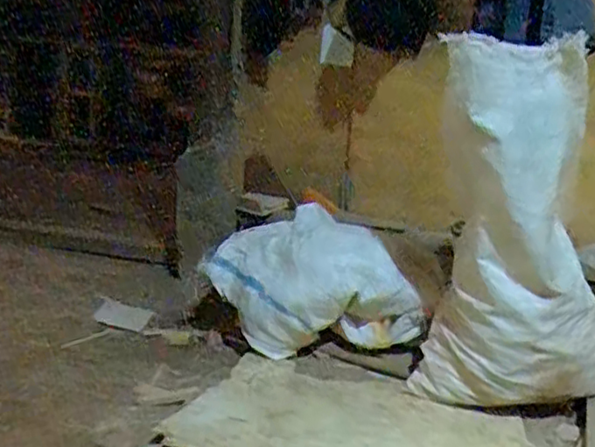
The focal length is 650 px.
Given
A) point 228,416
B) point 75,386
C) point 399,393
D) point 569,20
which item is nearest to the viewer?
point 569,20

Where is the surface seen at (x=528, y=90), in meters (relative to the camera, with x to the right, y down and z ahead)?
(0.430, -0.247, 1.197)

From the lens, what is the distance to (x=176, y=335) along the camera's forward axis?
1720mm

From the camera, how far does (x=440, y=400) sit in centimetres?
139.8

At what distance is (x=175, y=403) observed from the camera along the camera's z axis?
4.806ft

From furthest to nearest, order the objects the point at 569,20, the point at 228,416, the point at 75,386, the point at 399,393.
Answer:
the point at 75,386
the point at 399,393
the point at 228,416
the point at 569,20

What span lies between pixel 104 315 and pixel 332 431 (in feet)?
2.482

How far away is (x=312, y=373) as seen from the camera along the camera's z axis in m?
1.548

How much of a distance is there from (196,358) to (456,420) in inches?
26.27

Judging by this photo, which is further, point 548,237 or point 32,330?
point 32,330

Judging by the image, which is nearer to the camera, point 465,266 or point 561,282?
point 561,282

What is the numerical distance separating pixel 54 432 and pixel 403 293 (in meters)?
0.786

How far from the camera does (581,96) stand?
1.297m

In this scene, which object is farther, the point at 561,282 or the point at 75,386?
the point at 75,386

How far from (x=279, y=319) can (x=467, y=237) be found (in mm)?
486

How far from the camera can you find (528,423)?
1348 millimetres

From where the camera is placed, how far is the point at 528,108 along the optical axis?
123.3 cm

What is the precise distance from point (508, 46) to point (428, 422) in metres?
0.802

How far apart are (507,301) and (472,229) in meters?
0.168

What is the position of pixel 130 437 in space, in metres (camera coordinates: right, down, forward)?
(-0.314, 0.403, 1.229)

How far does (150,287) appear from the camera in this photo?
1.847m

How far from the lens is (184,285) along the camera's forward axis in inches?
70.26

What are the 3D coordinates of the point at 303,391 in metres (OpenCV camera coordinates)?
(0.014, 0.398, 1.536)
